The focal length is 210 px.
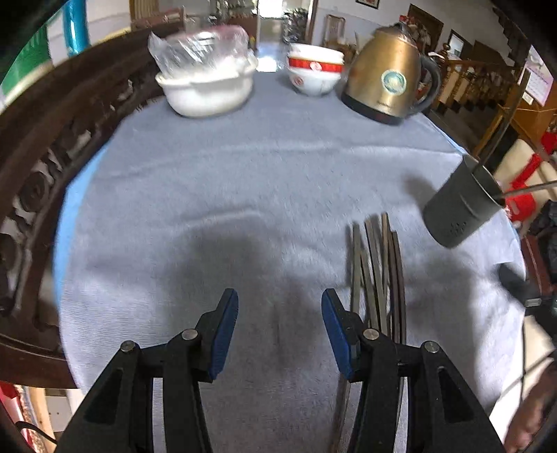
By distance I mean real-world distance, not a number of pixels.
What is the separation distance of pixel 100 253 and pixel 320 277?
0.232m

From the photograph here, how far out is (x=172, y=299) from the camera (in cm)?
16.3

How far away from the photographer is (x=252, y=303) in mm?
170

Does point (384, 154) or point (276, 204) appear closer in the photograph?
point (276, 204)

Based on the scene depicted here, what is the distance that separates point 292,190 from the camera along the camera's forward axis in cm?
23.4

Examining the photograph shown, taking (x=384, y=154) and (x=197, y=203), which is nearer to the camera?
(x=197, y=203)

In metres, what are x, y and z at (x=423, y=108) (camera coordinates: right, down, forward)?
(0.338, -0.306, 0.341)

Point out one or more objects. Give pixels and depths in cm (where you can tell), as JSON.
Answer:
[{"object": "white casserole dish", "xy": [205, 92], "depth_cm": 25.6}, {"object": "brass-coloured electric kettle", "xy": [386, 80], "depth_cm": 27.7}, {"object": "dark carved wooden rail", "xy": [38, 167]}, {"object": "table", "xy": [209, 181], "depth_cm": 23.2}, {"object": "red band", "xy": [328, 67]}, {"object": "dark utensil cup", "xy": [460, 206], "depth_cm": 17.0}]

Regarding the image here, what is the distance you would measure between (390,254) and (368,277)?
0.036m

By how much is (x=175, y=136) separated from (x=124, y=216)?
0.508 feet

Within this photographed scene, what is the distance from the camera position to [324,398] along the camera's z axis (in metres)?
0.134

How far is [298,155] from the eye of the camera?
10.56 inches

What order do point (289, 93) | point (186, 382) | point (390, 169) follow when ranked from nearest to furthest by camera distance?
point (186, 382)
point (390, 169)
point (289, 93)

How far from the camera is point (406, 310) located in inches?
6.86

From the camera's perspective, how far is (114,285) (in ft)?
0.523

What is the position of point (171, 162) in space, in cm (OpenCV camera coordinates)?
(-14.1, -10.1, 24.5)

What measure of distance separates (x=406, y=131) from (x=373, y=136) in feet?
0.422

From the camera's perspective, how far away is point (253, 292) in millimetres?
175
